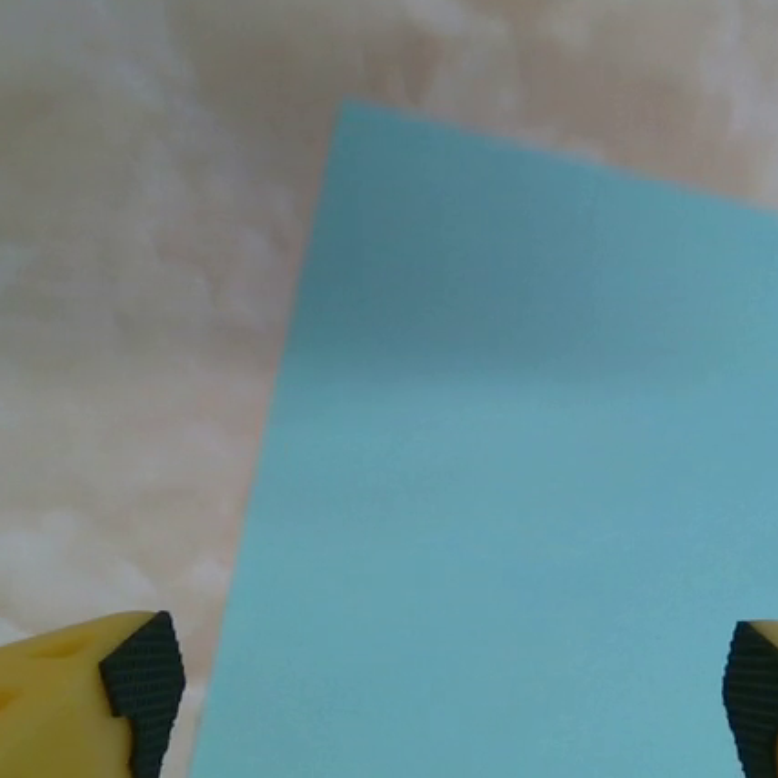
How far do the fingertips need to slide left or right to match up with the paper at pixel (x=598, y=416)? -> 1.6 inches to the right
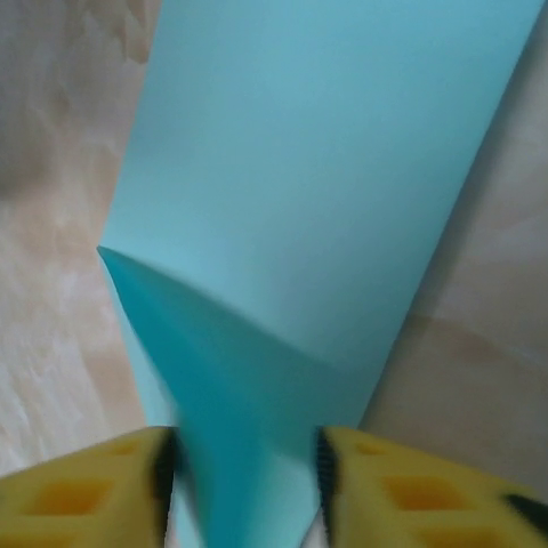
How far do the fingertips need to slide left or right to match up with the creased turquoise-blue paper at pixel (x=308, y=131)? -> 0.6 inches to the right
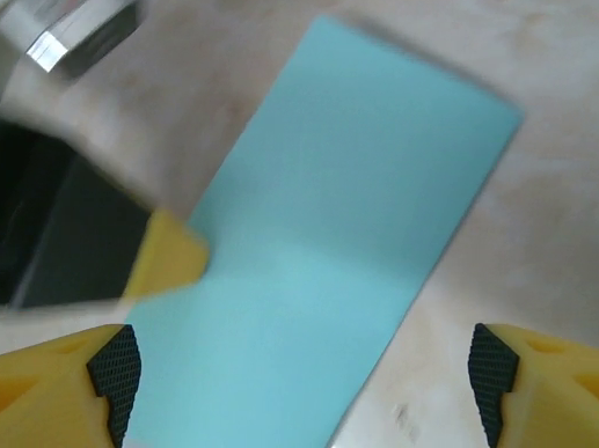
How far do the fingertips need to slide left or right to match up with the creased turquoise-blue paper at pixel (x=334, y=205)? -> 0.5 inches to the right
